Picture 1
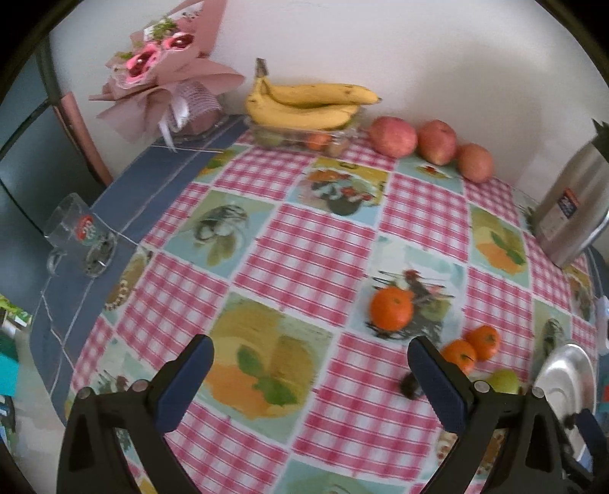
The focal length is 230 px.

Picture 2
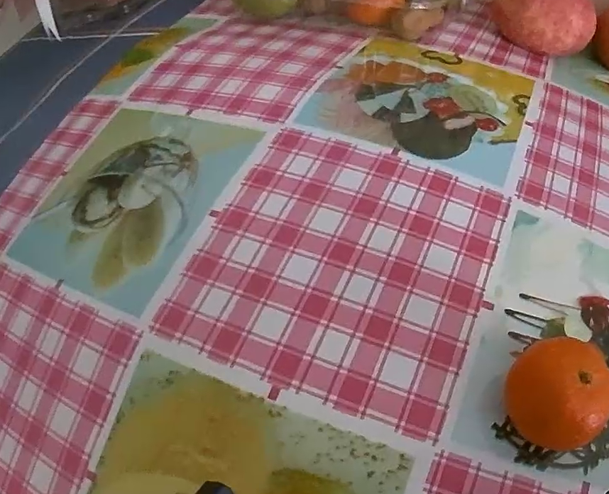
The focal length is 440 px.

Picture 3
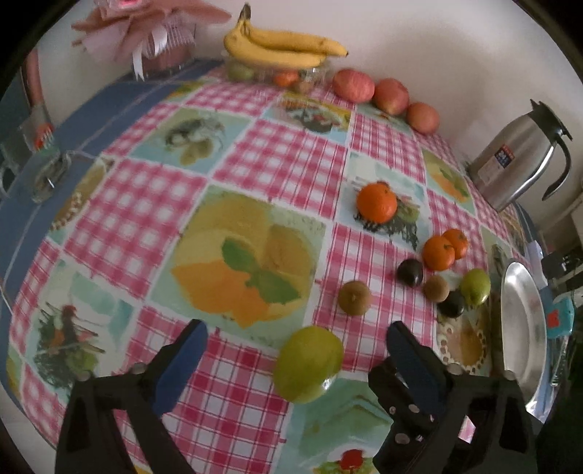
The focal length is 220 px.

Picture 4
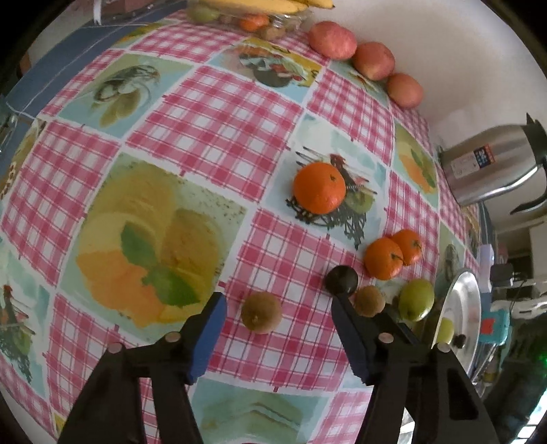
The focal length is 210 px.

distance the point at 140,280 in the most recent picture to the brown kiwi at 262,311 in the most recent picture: 8.2cm
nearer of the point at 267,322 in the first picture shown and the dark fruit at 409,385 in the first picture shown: The dark fruit at 409,385 in the first picture shown
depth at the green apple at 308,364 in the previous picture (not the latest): 11.5cm
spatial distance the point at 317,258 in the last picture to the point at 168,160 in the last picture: 13.8cm
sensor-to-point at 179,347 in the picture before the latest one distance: 7.7cm
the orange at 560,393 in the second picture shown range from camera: 11.3cm
